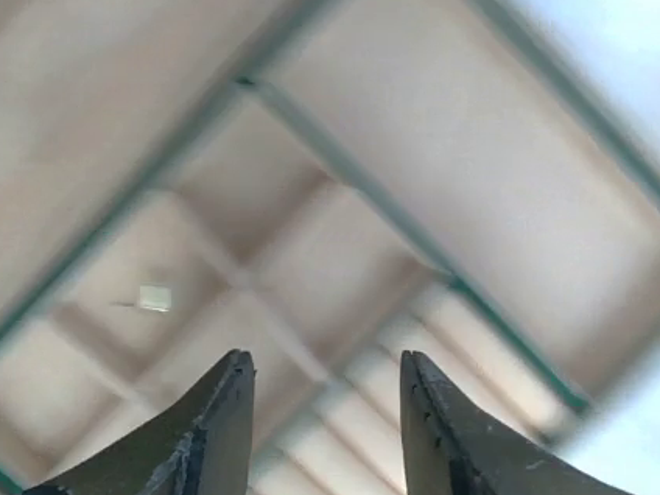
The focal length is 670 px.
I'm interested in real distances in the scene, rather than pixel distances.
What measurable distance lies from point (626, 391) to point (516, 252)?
0.058 meters

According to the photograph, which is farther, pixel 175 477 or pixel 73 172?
pixel 73 172

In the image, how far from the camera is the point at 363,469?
0.220 m

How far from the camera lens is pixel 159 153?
20.7 centimetres

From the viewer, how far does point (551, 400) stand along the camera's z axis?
221 mm

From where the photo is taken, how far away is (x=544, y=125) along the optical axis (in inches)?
9.05

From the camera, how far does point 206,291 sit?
0.226 meters

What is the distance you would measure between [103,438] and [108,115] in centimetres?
10.7

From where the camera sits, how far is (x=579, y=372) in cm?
22.9

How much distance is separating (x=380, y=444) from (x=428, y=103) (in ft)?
0.376

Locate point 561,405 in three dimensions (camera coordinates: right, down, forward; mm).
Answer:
(77, 52, 220)

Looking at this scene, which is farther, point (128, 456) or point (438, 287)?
point (438, 287)

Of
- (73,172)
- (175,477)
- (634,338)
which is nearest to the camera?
(175,477)

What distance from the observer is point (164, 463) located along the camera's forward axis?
0.084 meters

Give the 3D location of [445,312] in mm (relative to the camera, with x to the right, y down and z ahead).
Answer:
(38, 21, 218)

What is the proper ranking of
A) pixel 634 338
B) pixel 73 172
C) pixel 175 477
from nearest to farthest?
pixel 175 477 < pixel 73 172 < pixel 634 338

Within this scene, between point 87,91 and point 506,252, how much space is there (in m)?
0.144

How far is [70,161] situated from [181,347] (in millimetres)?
68

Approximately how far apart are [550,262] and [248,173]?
0.108 m

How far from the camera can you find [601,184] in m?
0.232

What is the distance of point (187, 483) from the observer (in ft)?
0.255

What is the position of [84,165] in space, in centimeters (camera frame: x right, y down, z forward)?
(-7.4, -2.5, 20.4)

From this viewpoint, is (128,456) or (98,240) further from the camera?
(98,240)
